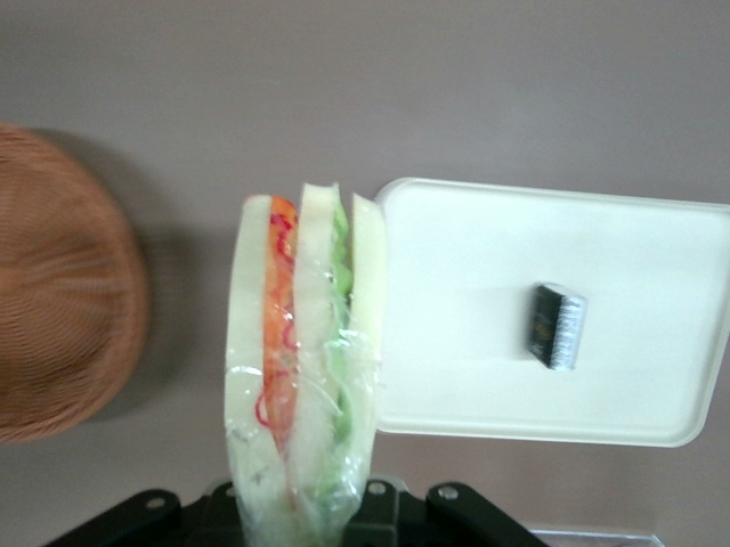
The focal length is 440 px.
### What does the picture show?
A gripper holds a packaged sandwich over a grey surface with a woven basket and a white tray.

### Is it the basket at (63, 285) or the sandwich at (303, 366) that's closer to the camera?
sandwich

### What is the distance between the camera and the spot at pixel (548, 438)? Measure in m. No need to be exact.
0.48

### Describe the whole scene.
A sandwich in clear wrapping is held up in front of the camera by a black gripper. A round brown woven basket is on the left, and a white tray with a small black and silver item on it is on the right. They rest on a plain grey surface.

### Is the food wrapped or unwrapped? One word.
Wrapped

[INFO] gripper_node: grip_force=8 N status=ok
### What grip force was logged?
The logged grip force was 8 N.

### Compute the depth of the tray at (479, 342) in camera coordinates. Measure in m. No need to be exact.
0.46

